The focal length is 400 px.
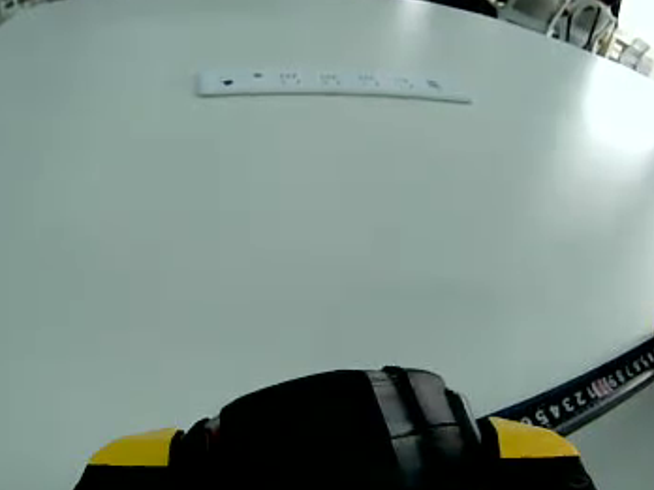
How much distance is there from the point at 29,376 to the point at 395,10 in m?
0.777

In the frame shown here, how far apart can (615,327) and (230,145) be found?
0.972 ft

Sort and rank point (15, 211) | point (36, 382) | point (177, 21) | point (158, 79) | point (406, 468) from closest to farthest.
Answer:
point (406, 468)
point (36, 382)
point (15, 211)
point (158, 79)
point (177, 21)

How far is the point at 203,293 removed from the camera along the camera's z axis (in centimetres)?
19.0

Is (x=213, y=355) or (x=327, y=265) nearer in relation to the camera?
(x=213, y=355)

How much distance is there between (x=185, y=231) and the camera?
0.706 feet

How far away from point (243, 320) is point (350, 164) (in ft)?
0.473

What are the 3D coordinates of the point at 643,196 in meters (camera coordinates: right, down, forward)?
(0.355, -0.053, 0.344)

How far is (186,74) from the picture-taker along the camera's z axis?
349 mm

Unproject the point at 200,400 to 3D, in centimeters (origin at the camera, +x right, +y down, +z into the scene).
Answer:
(-5.4, 6.5, 15.4)

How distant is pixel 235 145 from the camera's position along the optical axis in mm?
276

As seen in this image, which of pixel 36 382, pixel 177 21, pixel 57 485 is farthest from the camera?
pixel 177 21

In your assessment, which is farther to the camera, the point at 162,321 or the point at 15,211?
the point at 15,211

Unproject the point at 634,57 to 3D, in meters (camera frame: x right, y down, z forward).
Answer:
(3.631, -2.221, 3.314)

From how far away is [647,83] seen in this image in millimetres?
903

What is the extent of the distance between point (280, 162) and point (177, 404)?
0.174m

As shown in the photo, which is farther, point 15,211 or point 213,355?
point 15,211

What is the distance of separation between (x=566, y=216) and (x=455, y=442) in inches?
10.43

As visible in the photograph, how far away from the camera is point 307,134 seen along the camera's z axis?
299 millimetres

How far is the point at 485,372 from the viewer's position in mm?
180

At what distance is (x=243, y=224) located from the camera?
0.739 ft

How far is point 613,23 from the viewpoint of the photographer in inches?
90.62

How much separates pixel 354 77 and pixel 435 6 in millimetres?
575
